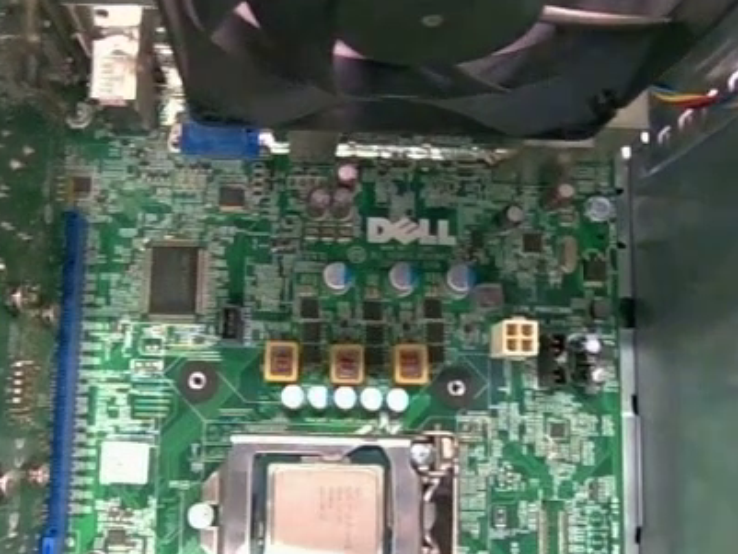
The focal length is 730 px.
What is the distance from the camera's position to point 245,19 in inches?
6.07

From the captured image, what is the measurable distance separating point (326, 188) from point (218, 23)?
0.267ft

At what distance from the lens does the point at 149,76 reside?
8.22 inches

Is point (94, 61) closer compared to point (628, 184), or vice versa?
point (94, 61)

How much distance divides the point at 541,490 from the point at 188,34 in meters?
0.155

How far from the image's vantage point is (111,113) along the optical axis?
0.208 meters

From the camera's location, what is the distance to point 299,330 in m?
0.211

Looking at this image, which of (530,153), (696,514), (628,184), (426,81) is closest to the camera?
(426,81)

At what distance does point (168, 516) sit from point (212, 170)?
0.333 ft

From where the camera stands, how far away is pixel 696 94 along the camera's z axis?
18.6cm

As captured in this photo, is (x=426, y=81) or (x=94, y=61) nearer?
(x=426, y=81)

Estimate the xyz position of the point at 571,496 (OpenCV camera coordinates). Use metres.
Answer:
(0.059, 0.064, 0.212)

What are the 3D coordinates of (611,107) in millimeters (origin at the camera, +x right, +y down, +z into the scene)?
(51, -35, 160)

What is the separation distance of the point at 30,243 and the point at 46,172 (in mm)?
22

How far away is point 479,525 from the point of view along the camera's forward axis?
20.7 centimetres

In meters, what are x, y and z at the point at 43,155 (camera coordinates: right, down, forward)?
(-0.081, -0.030, 0.177)

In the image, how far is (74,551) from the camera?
0.190m

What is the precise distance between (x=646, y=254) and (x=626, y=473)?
0.066 metres

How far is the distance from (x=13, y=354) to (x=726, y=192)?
17.7cm

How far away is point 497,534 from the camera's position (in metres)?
0.207

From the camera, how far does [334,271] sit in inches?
8.16

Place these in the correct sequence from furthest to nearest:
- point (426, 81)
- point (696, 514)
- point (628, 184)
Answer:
1. point (628, 184)
2. point (696, 514)
3. point (426, 81)

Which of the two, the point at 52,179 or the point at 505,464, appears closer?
the point at 52,179
